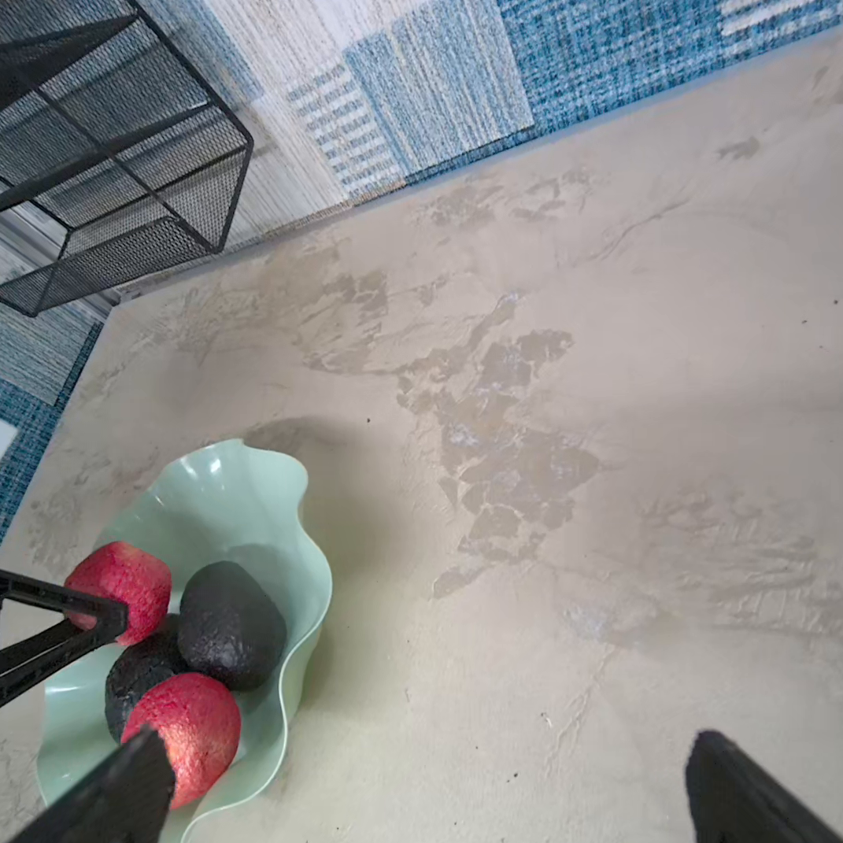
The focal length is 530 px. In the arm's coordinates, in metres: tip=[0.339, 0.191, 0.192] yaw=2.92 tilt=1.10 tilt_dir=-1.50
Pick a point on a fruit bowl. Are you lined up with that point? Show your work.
Fruit bowl: at (218, 509)
Where the gripper would land if lowered straight down: (622, 796)
Gap right in the image ≈ -0.240 m
Gap up in the image ≈ 0.169 m
Image right, in the arm's axes = (cos(yaw), sin(yaw)) = (cos(2.92), sin(2.92)) = (-0.976, 0.220)
Image up, in the arm's axes = (-sin(yaw), cos(yaw)) = (-0.220, -0.976)
Move = gap right × image right + gap up × image up = -0.240 × (-0.976, 0.220) + 0.169 × (-0.220, -0.976) = (0.197, -0.218) m
Target = tip + move = (0.339, 0.191) + (0.197, -0.218) = (0.536, -0.027) m
Distance to move = √(0.197² + (-0.218)²) = 0.294 m
Lined up (within 0.02 m)? 0.294 ≥ 0.02, so no
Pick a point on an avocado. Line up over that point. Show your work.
Avocado: at (149, 663)
Where the gripper would land if lowered straight down: (622, 796)
Gap right in the image ≈ -0.247 m
Gap up in the image ≈ 0.066 m
Image right, in the arm's axes = (cos(yaw), sin(yaw)) = (cos(2.92), sin(2.92)) = (-0.976, 0.220)
Image up, in the arm's axes = (-sin(yaw), cos(yaw)) = (-0.220, -0.976)
Move = gap right × image right + gap up × image up = -0.247 × (-0.976, 0.220) + 0.066 × (-0.220, -0.976) = (0.227, -0.119) m
Target = tip + move = (0.339, 0.191) + (0.227, -0.119) = (0.566, 0.072) m
Distance to move = √(0.227² + (-0.119)²) = 0.256 m
Already lined up (within 0.02 m)? 0.256 ≥ 0.02, so no
